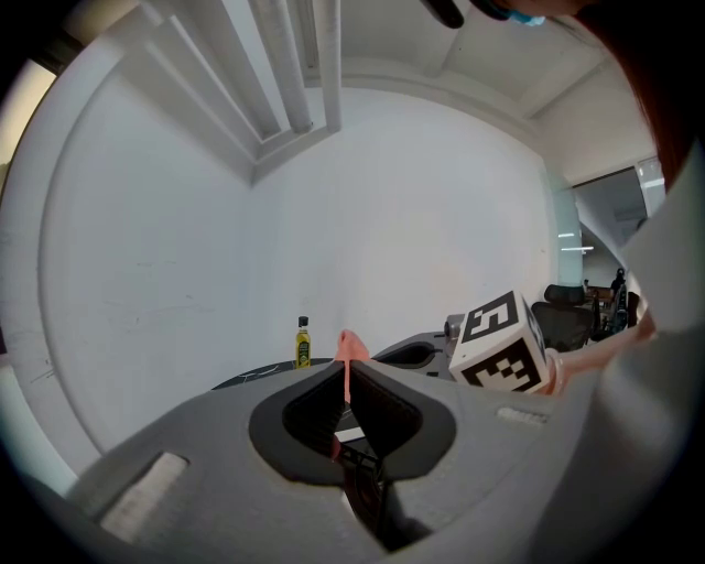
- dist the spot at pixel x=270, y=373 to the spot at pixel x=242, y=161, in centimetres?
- 111.7 cm
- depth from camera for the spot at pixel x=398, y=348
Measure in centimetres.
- 21.6 cm
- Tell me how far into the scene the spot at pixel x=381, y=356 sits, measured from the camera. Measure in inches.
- 8.5 in
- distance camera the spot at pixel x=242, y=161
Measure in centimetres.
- 75.4 cm
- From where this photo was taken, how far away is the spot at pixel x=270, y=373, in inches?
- 20.2 in
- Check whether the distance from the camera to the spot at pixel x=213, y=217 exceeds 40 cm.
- yep
